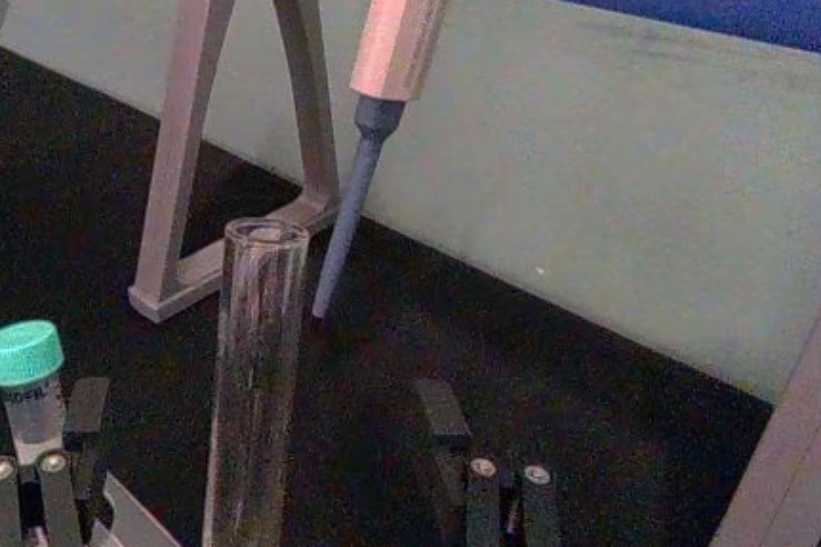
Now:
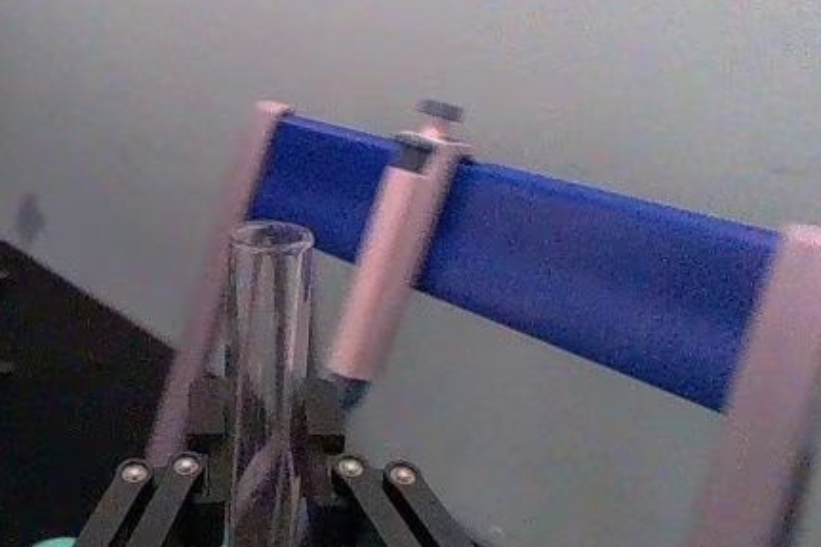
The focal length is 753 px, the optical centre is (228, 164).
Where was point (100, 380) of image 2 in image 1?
[84, 161]
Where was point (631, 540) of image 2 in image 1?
[699, 271]
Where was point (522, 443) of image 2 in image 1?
[572, 178]
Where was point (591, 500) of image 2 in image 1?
[653, 233]
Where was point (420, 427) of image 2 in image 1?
[448, 175]
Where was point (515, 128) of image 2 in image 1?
out of view
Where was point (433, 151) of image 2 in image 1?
out of view
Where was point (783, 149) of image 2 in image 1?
out of view
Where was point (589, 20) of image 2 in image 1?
out of view
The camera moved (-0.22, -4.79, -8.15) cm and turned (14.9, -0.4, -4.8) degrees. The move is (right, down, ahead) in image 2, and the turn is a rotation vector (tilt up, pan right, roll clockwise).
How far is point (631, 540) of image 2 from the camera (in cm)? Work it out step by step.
In image 1: (699, 271)
Lens distortion: small
Corrected for the turn = (699, 271) rotated by (-14.9, 0.4, 4.8) degrees = (726, 529)
Parallax in x = 726 - 631 = 95 px
Pixels from centre = 726 - 228 = 498 px
Depth = (focal length · move right - pixels from centre · move ahead) / parallax = (753 · (-0.22) - 498 · (-8.15)) / 95 = (-165.66 - (-4058.7)) / 95 = 3893.04 / 95 = 41.0 cm
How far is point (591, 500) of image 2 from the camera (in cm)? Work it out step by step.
In image 1: (653, 233)
Lens distortion: small
Corrected for the turn = (653, 233) rotated by (-14.9, 0.4, 4.8) degrees = (673, 480)
Parallax in x = 673 - 591 = 82 px
Pixels from centre = 673 - 228 = 445 px
Depth = (focal length · move right - pixels from centre · move ahead) / parallax = (753 · (-0.22) - 445 · (-8.15)) / 82 = (-165.66 - (-3626.75)) / 82 = 3461.09 / 82 = 42.2 cm
